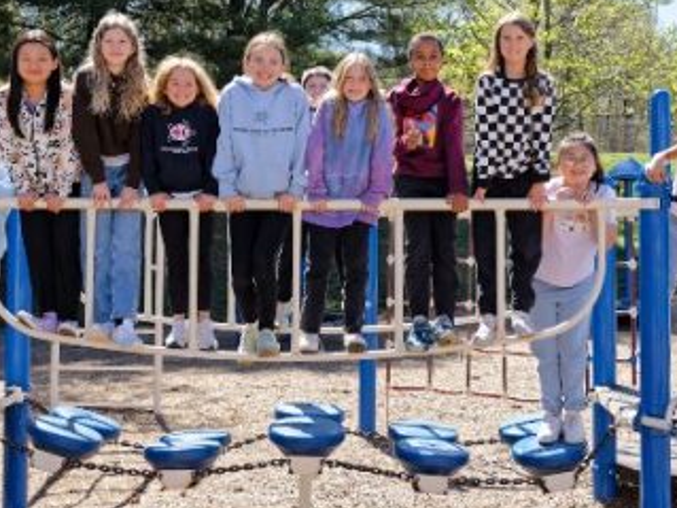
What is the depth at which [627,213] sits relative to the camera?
176 inches

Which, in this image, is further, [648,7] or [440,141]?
[648,7]

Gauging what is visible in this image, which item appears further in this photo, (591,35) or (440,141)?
(591,35)

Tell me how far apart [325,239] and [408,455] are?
41.1 inches

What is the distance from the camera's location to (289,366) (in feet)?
34.1

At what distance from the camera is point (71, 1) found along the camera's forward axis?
14957mm

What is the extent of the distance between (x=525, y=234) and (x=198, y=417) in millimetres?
3788

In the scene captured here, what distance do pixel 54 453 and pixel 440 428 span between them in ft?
6.10

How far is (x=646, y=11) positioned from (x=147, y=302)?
18.3 metres

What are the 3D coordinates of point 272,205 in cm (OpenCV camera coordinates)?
(-27, -20, 424)

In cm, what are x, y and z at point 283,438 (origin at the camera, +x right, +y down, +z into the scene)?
(-24, 81, 461)

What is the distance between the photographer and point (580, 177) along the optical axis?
4.47 meters

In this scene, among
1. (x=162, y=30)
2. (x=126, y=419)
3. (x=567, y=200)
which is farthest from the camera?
(x=162, y=30)

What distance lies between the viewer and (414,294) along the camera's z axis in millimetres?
4859

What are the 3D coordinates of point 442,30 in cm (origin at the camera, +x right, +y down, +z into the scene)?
(211, -451, 2046)

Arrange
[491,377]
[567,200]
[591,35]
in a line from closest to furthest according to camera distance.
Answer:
[567,200] < [491,377] < [591,35]

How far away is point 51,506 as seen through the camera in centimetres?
567

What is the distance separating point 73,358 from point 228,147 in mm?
6921

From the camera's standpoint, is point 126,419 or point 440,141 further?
point 126,419

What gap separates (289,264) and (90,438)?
1.31 m

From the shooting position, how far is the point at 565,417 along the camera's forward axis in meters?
4.64

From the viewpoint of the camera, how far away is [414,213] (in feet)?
16.2

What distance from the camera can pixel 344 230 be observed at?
4700 mm
